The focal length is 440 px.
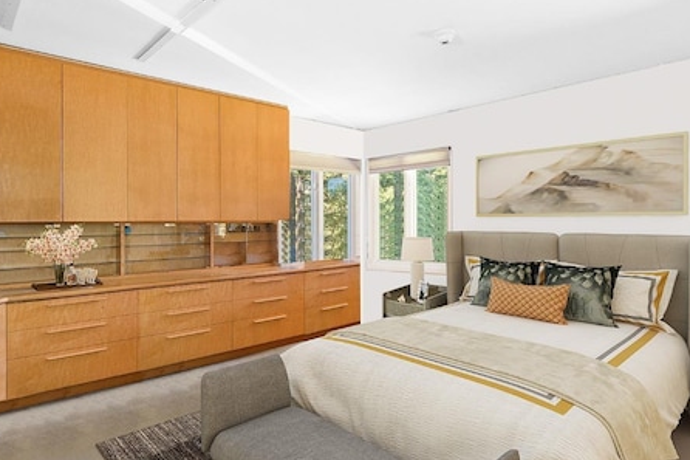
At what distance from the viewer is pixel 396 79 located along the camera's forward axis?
3.62 metres

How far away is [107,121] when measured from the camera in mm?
3523

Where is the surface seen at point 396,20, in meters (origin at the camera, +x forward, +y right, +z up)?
(2.57, 0.30, 1.23)

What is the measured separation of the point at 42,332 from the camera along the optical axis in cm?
309

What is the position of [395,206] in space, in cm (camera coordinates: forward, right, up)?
(542, 62, 29)

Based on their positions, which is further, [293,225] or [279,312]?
[293,225]

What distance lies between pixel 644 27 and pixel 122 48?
3369 mm

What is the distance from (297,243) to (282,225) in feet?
1.40

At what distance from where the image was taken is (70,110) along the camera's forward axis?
3343 millimetres

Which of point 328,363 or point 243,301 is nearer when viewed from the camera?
point 328,363

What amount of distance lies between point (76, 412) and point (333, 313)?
8.30 ft

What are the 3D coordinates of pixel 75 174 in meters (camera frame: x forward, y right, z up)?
(3.38, -2.06, 0.43)

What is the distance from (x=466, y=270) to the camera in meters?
4.23

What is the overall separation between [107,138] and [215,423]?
252 cm

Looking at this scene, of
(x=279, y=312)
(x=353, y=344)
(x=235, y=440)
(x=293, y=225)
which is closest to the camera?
(x=235, y=440)

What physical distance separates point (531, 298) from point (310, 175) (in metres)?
3.22

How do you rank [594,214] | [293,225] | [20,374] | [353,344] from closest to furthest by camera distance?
[353,344], [20,374], [594,214], [293,225]

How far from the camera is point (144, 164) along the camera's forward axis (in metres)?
3.72

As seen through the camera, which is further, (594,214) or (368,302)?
(368,302)

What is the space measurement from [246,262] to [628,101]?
377cm

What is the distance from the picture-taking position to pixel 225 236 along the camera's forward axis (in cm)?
457

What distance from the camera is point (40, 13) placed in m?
2.51

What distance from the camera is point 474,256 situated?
4.14 m
